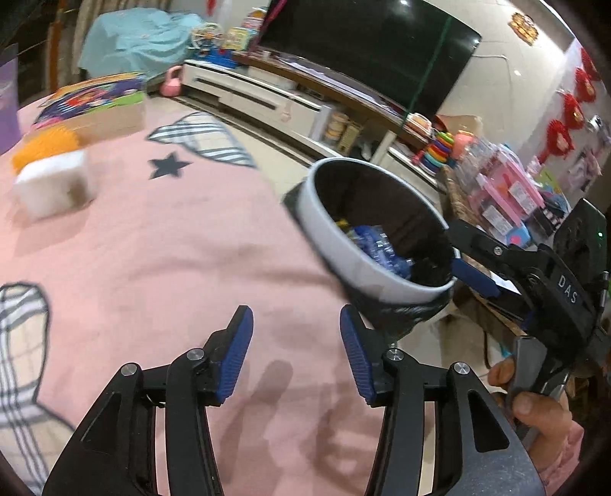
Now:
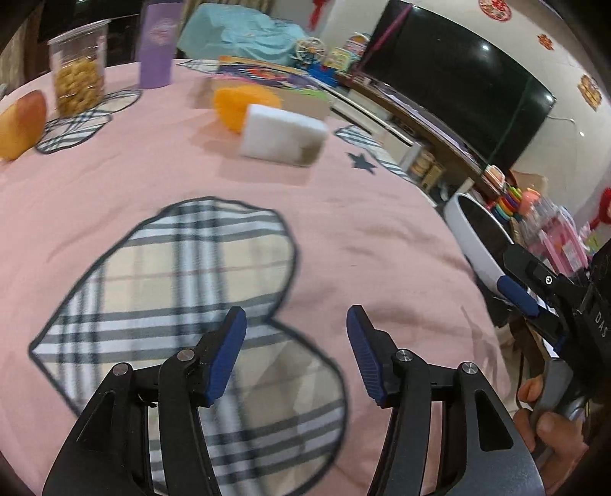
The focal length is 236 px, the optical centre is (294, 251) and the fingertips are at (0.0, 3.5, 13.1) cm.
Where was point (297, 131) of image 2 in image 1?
[54, 180]
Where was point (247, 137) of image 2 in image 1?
[25, 203]
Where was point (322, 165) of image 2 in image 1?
[107, 195]
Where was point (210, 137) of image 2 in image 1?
[19, 206]
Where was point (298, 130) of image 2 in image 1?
[54, 178]
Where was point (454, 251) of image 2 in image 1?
[293, 260]
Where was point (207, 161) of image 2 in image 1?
[11, 239]
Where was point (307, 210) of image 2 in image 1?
[70, 268]
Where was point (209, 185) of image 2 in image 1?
[7, 270]
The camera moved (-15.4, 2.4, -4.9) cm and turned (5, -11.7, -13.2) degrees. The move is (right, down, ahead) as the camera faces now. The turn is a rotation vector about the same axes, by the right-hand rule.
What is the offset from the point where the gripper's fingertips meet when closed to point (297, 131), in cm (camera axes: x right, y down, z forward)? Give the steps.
Same point in image 1: (54, 180)
Lens distortion: too large to triangulate
Depth ~ 20.0 cm
Right of the camera ~ 0.3 cm
Down from the camera ~ -11.2 cm
From the fingertips = (right, down, depth) - fingertips = (0.3, -11.2, 20.0) - (0.0, 3.5, 13.1) = (0.3, -14.7, 6.9) cm
Would the fingertips close on that exact spot? no
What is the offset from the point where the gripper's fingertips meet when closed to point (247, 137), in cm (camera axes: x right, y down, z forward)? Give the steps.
Same point in image 1: (25, 203)
Lens distortion: too large to triangulate
Depth ~ 20.0 cm
Right of the camera ~ -4.3 cm
Down from the camera ~ -10.7 cm
From the fingertips = (right, down, depth) - fingertips = (-4.3, -10.7, 20.0) - (0.0, 3.5, 13.1) = (-4.3, -14.2, 6.9) cm
Would the fingertips close on that exact spot? no
